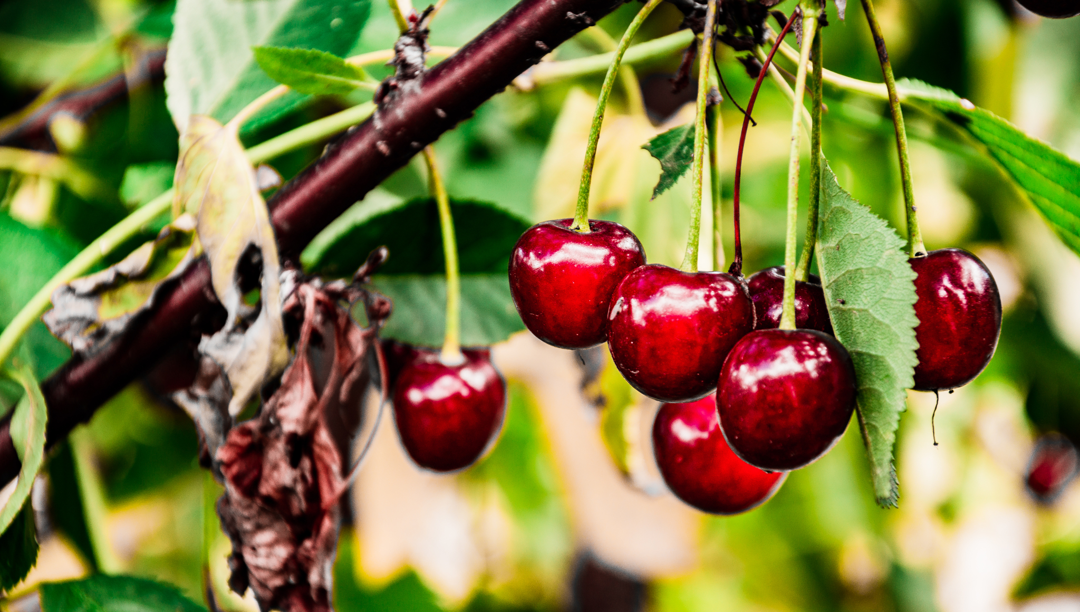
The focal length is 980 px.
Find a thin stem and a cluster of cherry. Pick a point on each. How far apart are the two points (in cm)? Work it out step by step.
Thin stem: pixel (793, 161), depth ≈ 14.2 cm
Cluster of cherry: pixel (734, 353), depth ≈ 14.1 cm
Difference in the image plane ≈ 2.9 cm
Depth difference = 14.2 − 14.1 = 0.1 cm
Straight-line distance = √(difference in the image plane² + depth difference²) = √(2.9² + 0.1²) = 2.9 cm
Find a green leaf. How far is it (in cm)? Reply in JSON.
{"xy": [870, 319], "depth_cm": 13.6}
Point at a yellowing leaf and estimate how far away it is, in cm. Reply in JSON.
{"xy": [233, 248], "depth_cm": 17.5}
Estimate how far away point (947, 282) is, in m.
0.146
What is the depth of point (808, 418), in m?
0.135
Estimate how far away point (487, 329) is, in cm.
22.8
